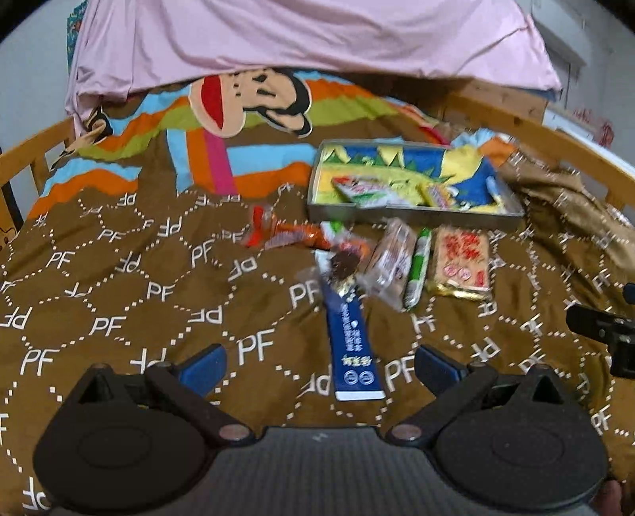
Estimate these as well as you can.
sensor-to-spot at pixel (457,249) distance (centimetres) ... 34
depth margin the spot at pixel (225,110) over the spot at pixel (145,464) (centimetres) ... 51
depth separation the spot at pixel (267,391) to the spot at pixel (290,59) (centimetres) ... 41
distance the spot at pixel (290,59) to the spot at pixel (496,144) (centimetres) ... 56
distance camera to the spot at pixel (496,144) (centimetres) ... 52
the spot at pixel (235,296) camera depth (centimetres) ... 28
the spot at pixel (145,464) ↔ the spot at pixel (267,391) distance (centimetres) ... 18
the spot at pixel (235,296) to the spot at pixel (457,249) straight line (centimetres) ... 27
